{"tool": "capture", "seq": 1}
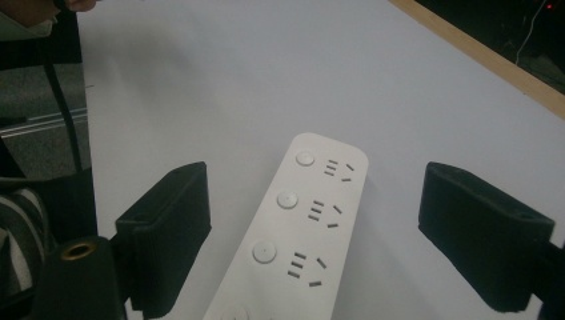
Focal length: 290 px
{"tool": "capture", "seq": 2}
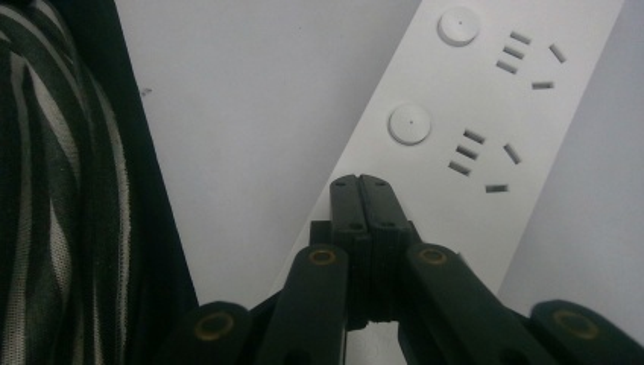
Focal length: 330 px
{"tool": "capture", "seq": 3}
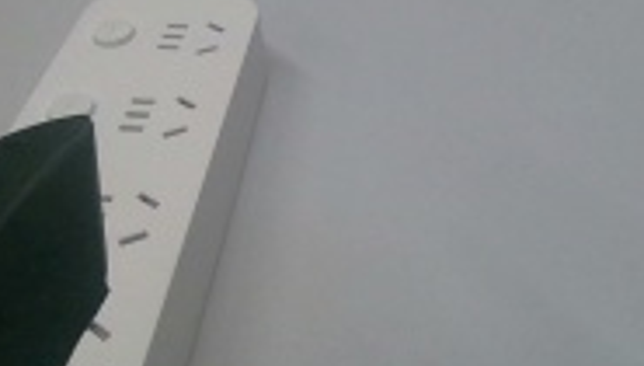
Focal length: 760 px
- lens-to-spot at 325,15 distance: 13.3 inches
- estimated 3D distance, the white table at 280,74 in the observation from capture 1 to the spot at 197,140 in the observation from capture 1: 5.8 inches
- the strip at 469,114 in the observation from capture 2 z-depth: 4.7 inches
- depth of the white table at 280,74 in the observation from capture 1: 14.4 inches
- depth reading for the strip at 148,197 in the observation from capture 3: 8.6 inches
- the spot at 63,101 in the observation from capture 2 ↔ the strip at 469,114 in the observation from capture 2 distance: 8.4 inches
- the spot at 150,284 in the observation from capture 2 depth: 7.6 inches
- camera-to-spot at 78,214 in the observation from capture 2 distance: 6.6 inches
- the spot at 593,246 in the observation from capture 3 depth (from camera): 9.7 inches
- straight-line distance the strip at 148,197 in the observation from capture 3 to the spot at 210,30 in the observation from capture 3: 3.2 inches
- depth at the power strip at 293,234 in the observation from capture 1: 7.7 inches
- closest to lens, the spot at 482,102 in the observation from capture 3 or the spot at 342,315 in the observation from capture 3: the spot at 342,315 in the observation from capture 3
